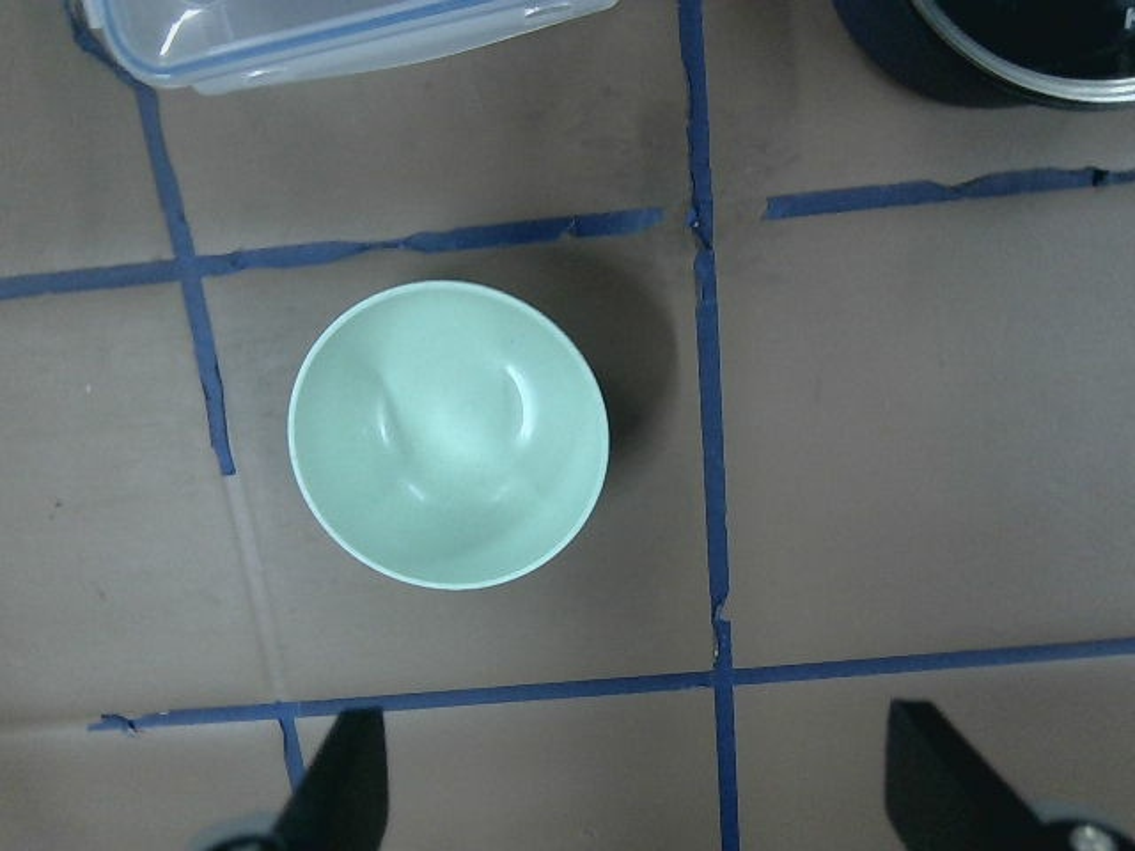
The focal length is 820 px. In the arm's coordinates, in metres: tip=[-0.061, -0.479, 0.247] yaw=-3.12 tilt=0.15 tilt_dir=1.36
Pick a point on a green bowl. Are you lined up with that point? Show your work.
Green bowl: pixel (447, 415)
Going straight down, the gripper lands at: (613, 428)
Offset right in the picture ≈ -0.079 m
Offset up in the picture ≈ 0.009 m
Picture right, in the arm's axes = (cos(yaw), sin(yaw)) = (cos(-3.12), sin(-3.12)) = (-1.000, -0.022)
Picture up, in the arm's axes = (-sin(yaw), cos(yaw)) = (0.022, -1.000)
Move = offset right × picture right + offset up × picture up = -0.079 × (-1.000, -0.022) + 0.009 × (0.022, -1.000) = (0.079, -0.007) m
Goal = tip + move = (-0.061, -0.479) + (0.079, -0.007) = (0.018, -0.486) m
Length of the move = √(0.079² + (-0.007)²) = 0.079 m
Lined up (within 0.02 m)? 0.079 ≥ 0.02, so no
